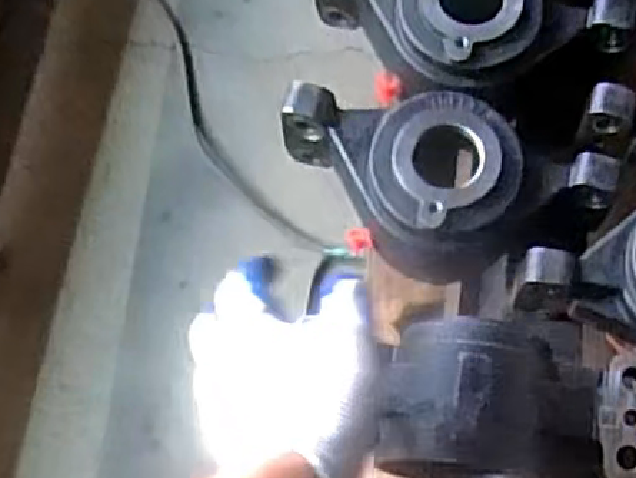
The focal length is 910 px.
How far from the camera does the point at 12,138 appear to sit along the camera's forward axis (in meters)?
0.85

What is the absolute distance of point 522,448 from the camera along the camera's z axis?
0.53m

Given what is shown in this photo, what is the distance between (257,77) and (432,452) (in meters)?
0.45

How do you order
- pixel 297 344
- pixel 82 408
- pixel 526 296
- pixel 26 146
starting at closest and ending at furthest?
pixel 297 344 < pixel 526 296 < pixel 82 408 < pixel 26 146

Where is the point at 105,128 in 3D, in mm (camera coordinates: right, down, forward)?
(-183, -94, 851)

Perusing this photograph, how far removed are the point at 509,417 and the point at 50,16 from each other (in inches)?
22.81

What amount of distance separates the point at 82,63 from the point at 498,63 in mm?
412

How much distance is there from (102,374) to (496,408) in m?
0.37

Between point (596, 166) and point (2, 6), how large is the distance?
0.56 metres

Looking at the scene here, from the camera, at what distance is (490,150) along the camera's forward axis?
58.7 cm

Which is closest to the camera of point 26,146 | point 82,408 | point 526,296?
point 526,296

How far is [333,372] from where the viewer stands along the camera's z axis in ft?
1.30

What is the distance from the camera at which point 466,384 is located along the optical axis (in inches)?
20.68

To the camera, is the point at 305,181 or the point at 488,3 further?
the point at 305,181

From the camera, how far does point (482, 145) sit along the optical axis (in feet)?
1.93

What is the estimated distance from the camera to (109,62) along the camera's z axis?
0.87m

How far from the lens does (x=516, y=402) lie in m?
0.53

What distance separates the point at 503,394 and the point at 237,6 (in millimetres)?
497

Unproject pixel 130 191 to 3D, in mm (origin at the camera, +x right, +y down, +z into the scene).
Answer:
(-157, -39, 819)

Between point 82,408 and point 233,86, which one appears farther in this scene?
point 233,86

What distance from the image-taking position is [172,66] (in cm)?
86.0

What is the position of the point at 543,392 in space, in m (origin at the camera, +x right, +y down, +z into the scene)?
(0.138, 0.094, 0.539)

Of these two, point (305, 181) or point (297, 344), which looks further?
point (305, 181)
